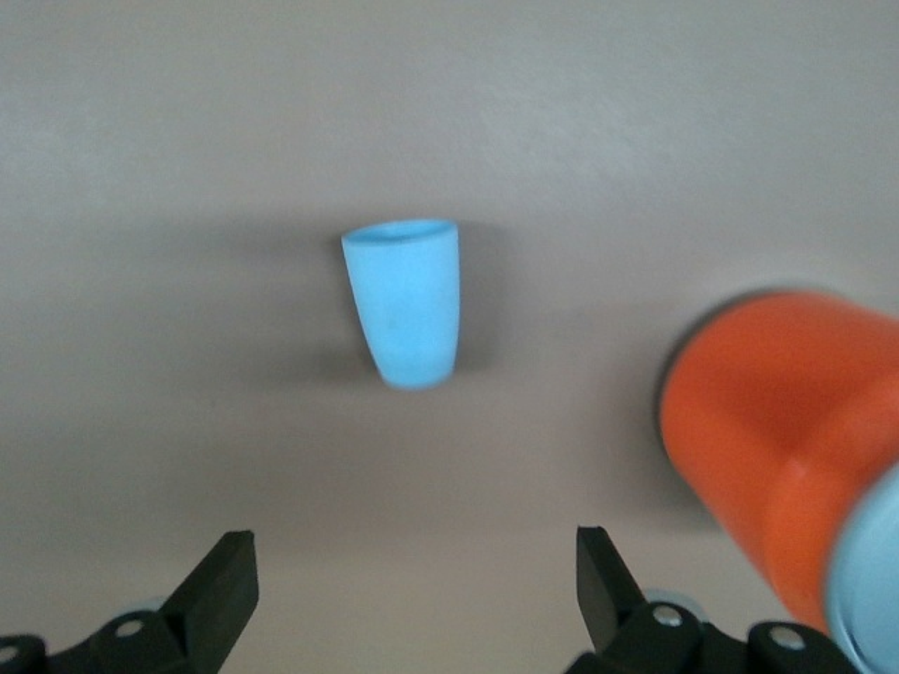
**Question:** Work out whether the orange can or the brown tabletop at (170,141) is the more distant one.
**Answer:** Looks like the brown tabletop.

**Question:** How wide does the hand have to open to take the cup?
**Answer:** My estimate is 7.0 centimetres.

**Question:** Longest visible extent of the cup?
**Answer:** I'd guess 12.2 centimetres.

